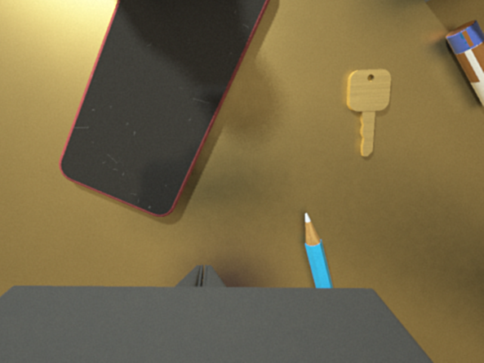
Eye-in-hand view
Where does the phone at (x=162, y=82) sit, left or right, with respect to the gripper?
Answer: Left
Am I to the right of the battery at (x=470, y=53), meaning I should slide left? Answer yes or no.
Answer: No
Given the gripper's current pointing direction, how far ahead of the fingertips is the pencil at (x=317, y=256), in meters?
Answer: 0.034 meters
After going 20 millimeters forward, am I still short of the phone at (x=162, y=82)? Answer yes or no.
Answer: Yes
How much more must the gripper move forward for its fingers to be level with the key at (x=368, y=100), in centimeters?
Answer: 4.0 centimeters
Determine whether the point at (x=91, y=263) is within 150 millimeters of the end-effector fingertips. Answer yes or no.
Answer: Yes
